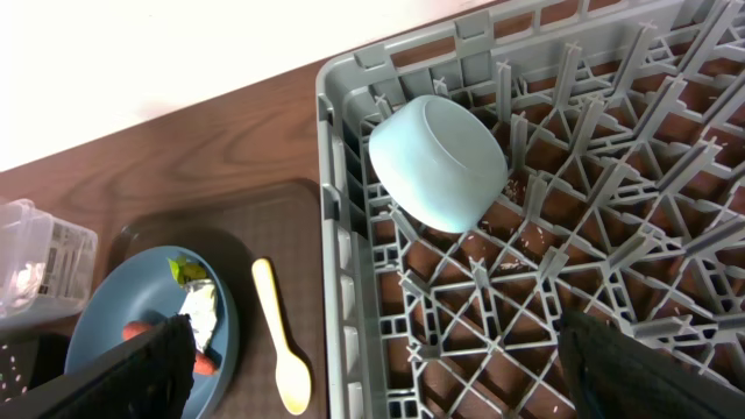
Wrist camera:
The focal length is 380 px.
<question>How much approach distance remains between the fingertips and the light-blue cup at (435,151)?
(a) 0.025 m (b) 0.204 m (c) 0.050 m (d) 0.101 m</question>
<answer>(b)</answer>
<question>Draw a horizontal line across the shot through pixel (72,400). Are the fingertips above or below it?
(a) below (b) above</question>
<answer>(b)</answer>
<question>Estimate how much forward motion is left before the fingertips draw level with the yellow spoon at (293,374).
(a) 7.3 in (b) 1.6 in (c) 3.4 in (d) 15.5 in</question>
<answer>(a)</answer>
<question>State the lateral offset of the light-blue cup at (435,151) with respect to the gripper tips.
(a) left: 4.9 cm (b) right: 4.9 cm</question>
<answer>(b)</answer>
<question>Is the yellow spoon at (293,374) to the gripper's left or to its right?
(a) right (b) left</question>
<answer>(b)</answer>
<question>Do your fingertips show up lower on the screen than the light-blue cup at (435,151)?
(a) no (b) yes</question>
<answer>(b)</answer>
